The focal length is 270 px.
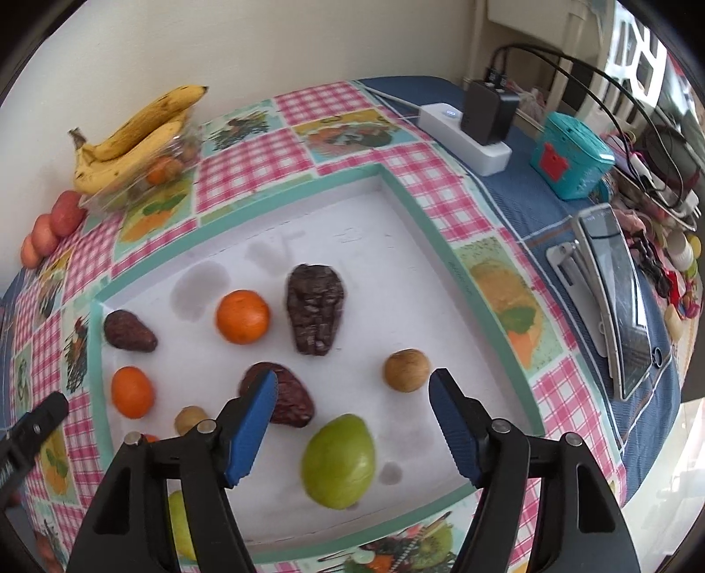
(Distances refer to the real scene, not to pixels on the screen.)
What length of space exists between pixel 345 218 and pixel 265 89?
330 mm

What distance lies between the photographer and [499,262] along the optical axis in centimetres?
19.5

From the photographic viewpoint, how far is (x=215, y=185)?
9.37 inches

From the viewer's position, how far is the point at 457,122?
24.0 centimetres

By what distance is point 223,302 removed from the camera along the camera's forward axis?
156mm

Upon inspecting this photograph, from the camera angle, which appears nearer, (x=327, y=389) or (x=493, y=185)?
(x=327, y=389)

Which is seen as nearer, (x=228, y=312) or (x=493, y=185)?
(x=228, y=312)

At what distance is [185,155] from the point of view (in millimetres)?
245

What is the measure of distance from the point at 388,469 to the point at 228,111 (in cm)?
50.7

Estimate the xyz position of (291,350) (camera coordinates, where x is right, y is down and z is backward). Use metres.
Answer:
(-0.039, 0.031, -0.171)

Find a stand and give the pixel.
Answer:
(585, 307)

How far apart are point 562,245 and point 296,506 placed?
28.9 cm

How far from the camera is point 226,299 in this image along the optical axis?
157 millimetres

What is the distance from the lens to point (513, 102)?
0.168 metres

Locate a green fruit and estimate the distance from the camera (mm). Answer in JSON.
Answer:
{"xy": [339, 461], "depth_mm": 114}

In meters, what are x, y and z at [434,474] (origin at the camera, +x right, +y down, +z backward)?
(0.051, 0.105, -0.136)

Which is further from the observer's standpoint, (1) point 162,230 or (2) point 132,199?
(2) point 132,199

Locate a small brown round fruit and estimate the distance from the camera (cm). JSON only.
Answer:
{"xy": [406, 370], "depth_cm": 14.3}

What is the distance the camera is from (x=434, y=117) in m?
0.246

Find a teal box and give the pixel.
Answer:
(569, 159)

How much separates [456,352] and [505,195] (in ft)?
0.568

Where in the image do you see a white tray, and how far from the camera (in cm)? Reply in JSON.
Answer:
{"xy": [397, 265], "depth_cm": 19.3}

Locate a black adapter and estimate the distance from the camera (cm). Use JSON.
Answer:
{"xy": [467, 128], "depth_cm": 22.2}
